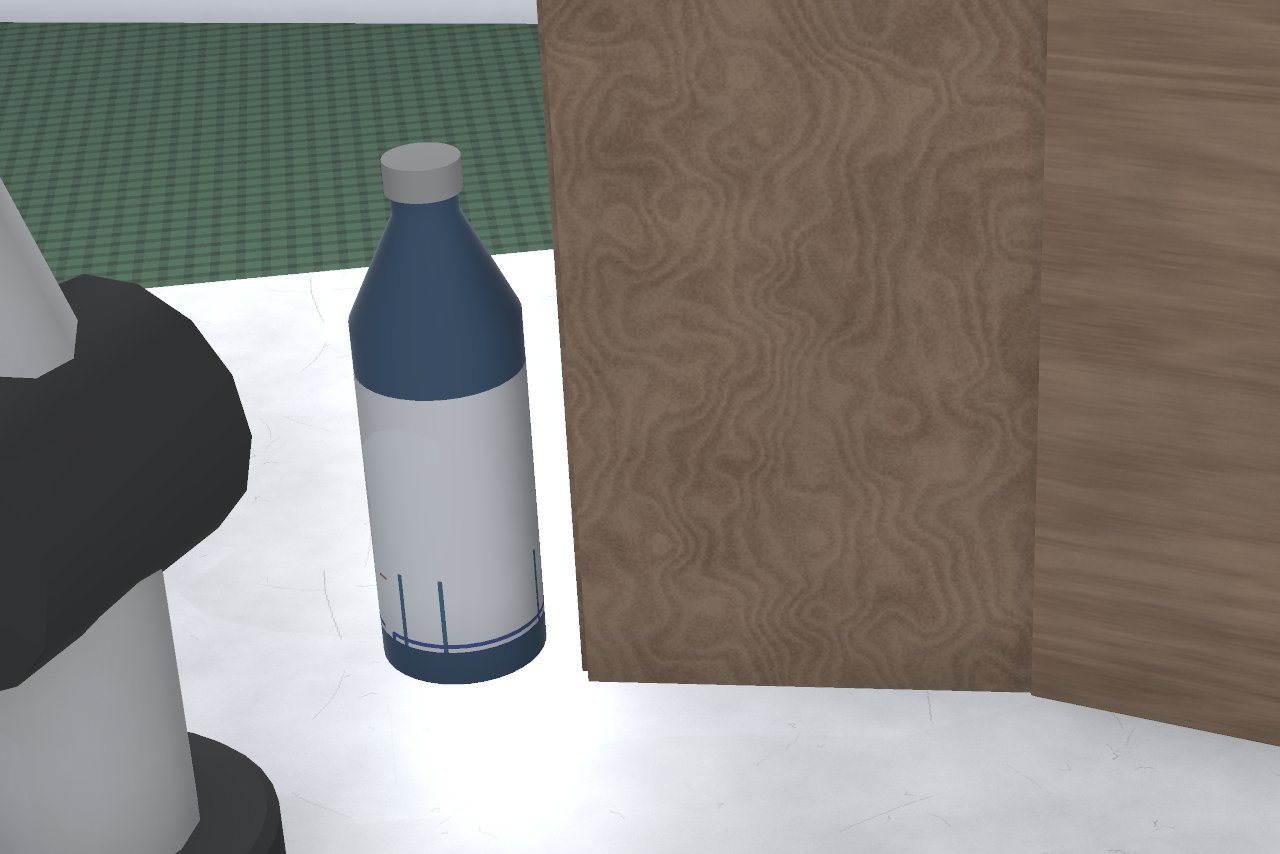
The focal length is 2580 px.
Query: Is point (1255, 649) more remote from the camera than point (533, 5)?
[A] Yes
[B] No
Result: [B] No
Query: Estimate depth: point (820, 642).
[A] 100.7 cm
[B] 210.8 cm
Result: [A] 100.7 cm
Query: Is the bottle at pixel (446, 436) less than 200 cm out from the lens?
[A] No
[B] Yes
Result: [B] Yes
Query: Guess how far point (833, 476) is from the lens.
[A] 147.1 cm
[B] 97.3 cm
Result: [B] 97.3 cm
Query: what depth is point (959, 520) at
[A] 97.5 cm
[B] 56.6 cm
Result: [A] 97.5 cm
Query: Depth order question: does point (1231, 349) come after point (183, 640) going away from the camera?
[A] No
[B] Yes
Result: [A] No
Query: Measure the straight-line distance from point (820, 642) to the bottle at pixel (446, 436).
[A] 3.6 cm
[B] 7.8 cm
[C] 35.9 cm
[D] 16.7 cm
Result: [D] 16.7 cm
